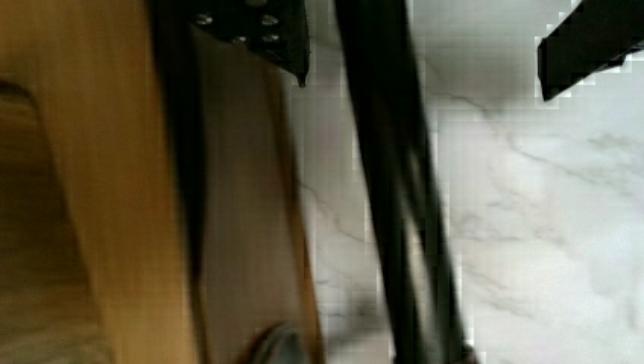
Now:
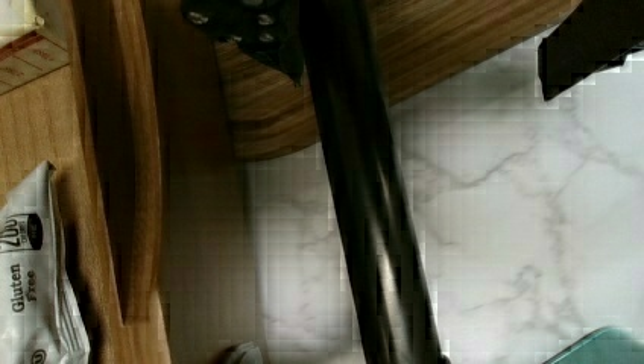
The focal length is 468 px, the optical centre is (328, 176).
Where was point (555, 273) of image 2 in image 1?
out of view
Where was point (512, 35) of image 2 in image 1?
out of view
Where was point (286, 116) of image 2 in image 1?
out of view
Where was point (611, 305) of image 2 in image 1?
out of view
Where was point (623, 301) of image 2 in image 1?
out of view
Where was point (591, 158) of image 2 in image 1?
out of view
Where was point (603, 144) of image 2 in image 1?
out of view
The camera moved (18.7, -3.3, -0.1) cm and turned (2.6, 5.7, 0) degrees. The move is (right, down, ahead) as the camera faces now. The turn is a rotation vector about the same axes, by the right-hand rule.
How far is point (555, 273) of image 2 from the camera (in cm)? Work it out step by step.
Match in image 1: out of view, so can't triangulate
Depth by eye ≈ 20.6 cm
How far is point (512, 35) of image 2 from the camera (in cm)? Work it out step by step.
Match in image 1: out of view, so can't triangulate
Depth by eye ≈ 20.4 cm
